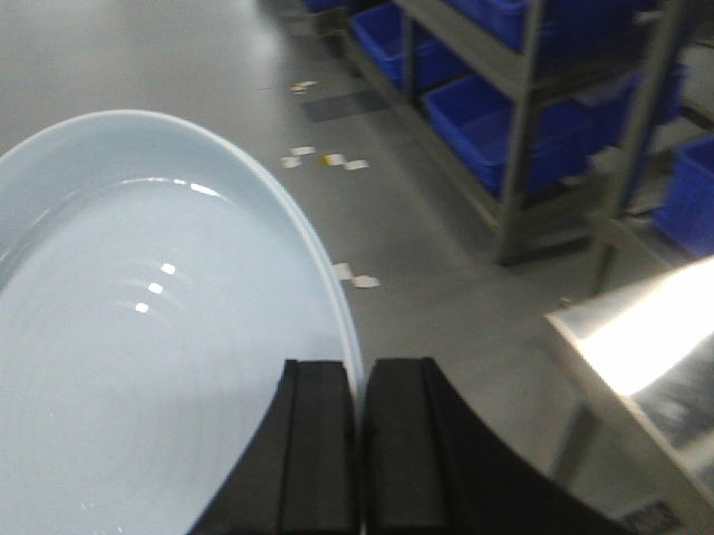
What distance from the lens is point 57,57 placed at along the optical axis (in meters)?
2.91

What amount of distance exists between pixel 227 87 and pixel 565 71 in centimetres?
166.0

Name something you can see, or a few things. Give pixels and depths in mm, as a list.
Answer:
- shiny steel worktop [637, 336]: 477 mm

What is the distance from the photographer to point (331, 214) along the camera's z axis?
1.73 meters

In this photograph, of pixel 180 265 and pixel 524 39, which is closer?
pixel 180 265

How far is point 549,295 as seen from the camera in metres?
1.42

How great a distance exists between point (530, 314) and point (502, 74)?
1.923 feet

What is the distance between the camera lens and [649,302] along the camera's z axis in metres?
0.51

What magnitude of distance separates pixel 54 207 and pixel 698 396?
0.46 metres

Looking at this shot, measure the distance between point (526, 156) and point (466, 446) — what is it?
133.9 cm

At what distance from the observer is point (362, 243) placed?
161.1 cm

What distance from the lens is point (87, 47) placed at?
300.2 centimetres

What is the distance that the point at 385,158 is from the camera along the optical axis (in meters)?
1.94

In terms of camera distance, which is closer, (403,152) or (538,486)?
(538,486)

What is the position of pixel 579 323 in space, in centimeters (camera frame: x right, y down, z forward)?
(19.6, 6.6, 48.9)

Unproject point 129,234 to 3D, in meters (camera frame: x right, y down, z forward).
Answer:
(-0.067, -0.004, 0.165)

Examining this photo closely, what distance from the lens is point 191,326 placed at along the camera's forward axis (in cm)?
15.5

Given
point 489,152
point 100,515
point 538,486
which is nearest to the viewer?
point 538,486
